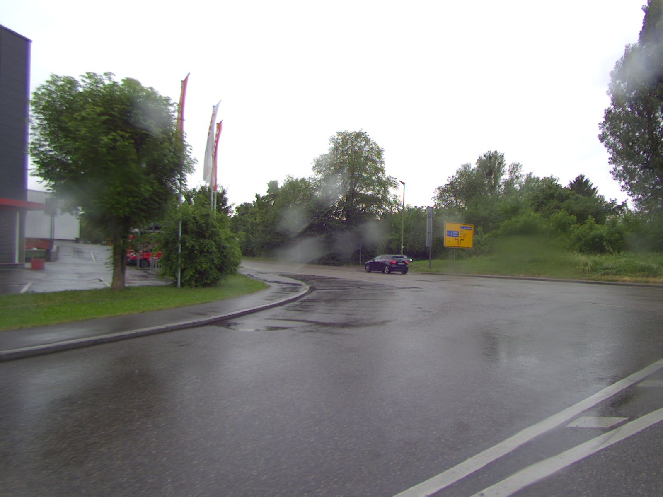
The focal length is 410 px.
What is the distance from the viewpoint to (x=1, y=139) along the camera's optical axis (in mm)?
22233

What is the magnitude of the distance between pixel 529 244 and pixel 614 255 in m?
9.84

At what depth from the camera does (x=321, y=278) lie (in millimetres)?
48757

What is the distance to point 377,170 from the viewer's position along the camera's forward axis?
46910 millimetres

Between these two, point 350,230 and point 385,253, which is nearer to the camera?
point 350,230

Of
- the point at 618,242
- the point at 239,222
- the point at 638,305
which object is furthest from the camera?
the point at 239,222

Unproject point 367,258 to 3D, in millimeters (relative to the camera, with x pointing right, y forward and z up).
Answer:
(4602, 51916, -1228)

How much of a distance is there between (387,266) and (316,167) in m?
24.2

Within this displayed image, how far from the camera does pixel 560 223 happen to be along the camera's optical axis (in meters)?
35.0

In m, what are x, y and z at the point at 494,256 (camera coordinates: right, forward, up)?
(13.45, 33.02, -0.67)

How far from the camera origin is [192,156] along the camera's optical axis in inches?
487

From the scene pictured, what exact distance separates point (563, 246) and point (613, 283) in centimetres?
990

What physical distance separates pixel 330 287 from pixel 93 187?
38.3m

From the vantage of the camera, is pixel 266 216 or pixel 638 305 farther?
pixel 266 216

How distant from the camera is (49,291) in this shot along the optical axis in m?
11.6

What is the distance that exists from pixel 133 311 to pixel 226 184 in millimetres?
17421

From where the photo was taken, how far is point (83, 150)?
35.2 ft

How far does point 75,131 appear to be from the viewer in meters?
10.3

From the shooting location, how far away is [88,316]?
766cm

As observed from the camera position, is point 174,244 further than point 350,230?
No

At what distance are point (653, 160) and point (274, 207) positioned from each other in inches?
1739

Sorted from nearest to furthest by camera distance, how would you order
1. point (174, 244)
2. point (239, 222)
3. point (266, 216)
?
point (174, 244) < point (266, 216) < point (239, 222)

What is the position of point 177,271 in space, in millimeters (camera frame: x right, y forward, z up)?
(-5338, 14452, -781)
